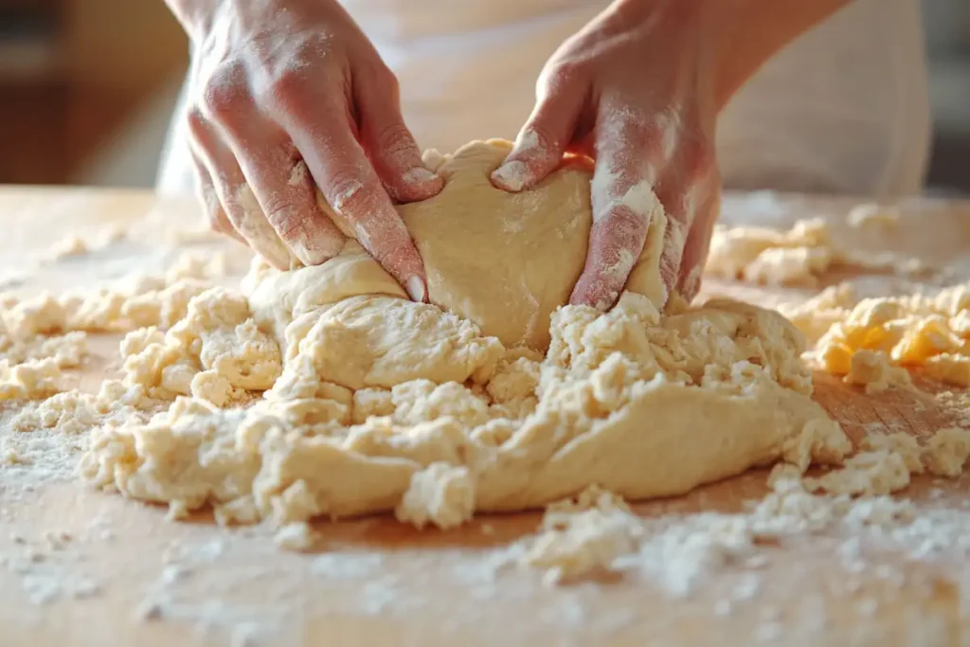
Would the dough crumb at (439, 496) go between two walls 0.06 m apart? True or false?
true

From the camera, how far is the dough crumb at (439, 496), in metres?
0.533 m

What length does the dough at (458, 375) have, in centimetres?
27.4 cm

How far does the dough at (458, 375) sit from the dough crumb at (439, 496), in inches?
2.9 in

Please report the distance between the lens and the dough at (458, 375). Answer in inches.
23.4 in

